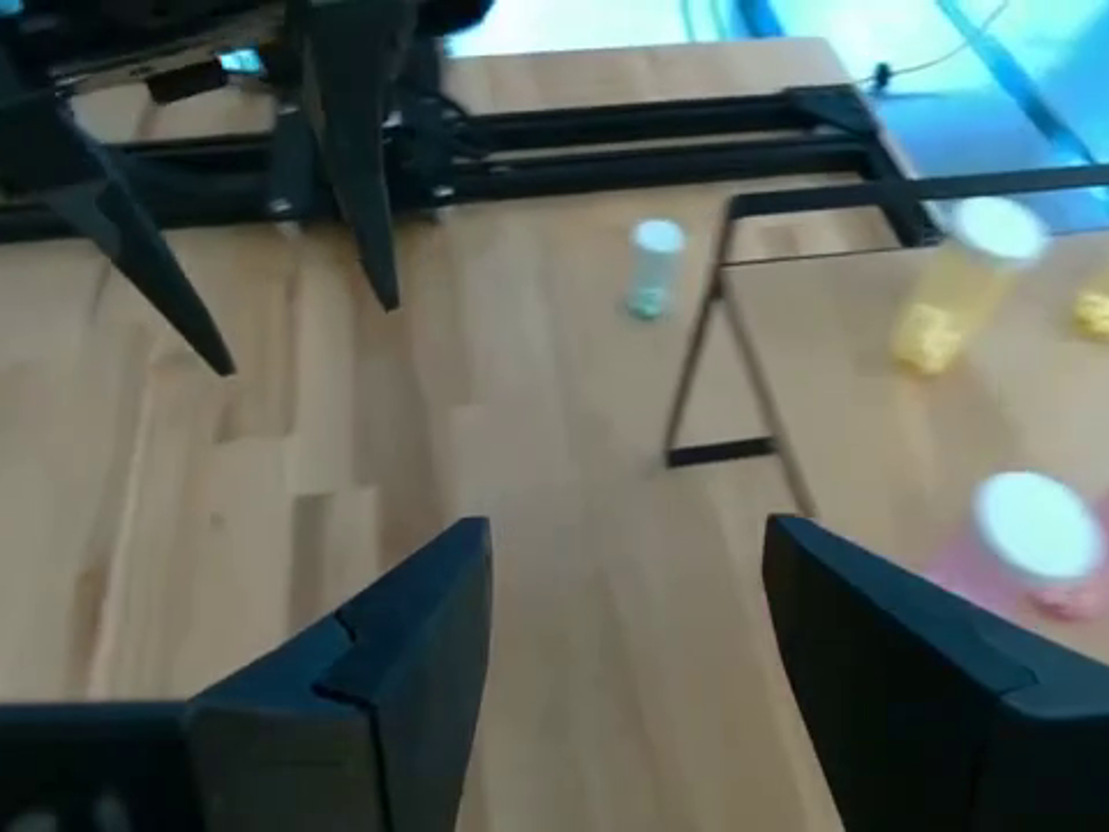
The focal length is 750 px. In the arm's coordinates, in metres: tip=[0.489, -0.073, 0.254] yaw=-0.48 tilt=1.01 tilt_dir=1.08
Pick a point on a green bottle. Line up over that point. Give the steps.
Green bottle: pixel (652, 262)
Where the gripper would land: (579, 828)
Error right in the image: about 0.041 m
Error up in the image: about 0.282 m
Image right, in the arm's axes = (cos(yaw), sin(yaw)) = (cos(-0.48), sin(-0.48)) = (0.887, -0.462)
Image up, in the arm's axes = (-sin(yaw), cos(yaw)) = (0.462, 0.887)
Move = error right * image right + error up * image up = 0.041 * (0.887, -0.462) + 0.282 * (0.462, 0.887) = (0.167, 0.231) m
New position = tip + move = (0.489, -0.073) + (0.167, 0.231) = (0.656, 0.158) m
Length of the move = sqrt(0.167^2 + 0.231^2) = 0.285 m
Lined up before moving (within 0.02 m)? 0.285 >= 0.02, so no
